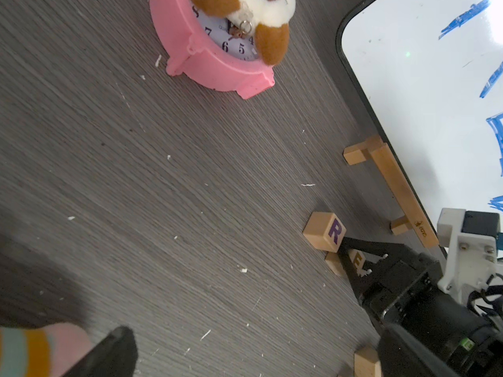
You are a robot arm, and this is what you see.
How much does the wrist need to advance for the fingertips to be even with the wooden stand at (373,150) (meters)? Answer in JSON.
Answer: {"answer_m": 0.222}
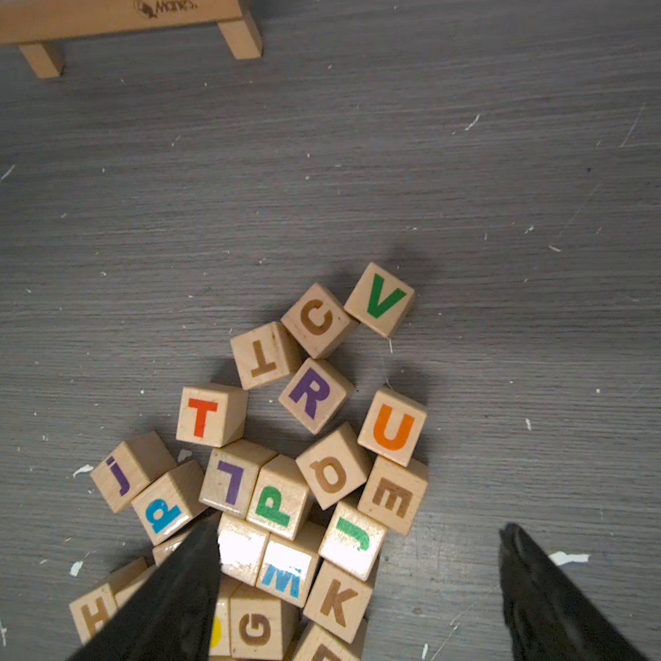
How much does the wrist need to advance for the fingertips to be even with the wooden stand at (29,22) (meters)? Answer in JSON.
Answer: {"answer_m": 0.215}
